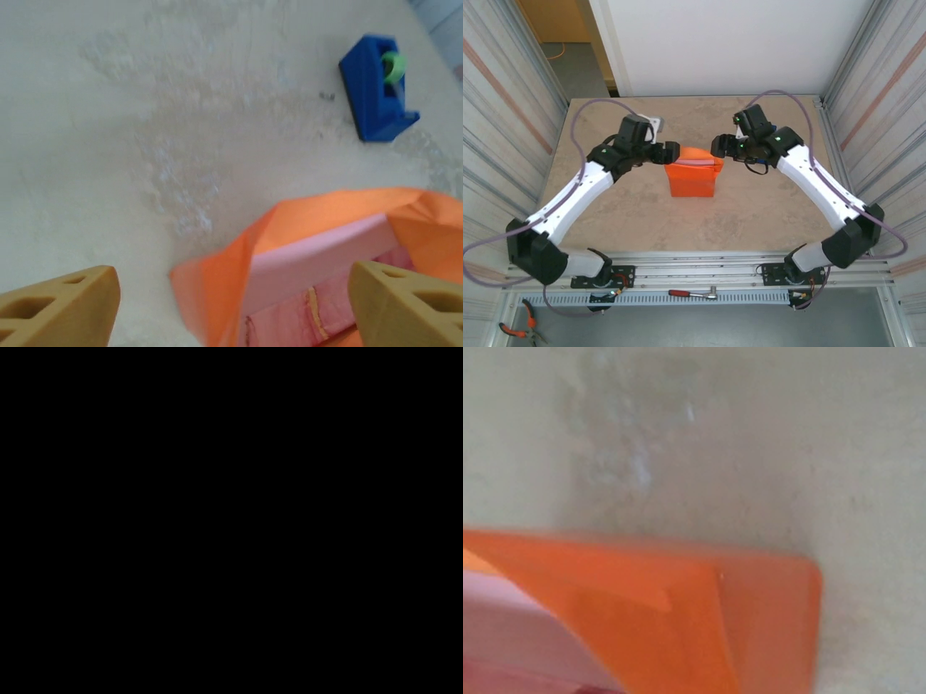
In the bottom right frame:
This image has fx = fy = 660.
[INFO] measured distance the box @ (x=482, y=673) to the open paper sleeve @ (x=700, y=622): 3.2 inches
[INFO] farthest of the box @ (x=482, y=673) and the open paper sleeve @ (x=700, y=622): the box
[INFO] sensor-to-surface at (x=851, y=471) distance: 12.5 inches
[INFO] the surface at (x=886, y=654) distance from lens: 12.0 inches
[INFO] the surface at (x=635, y=495) depth: 14.1 inches
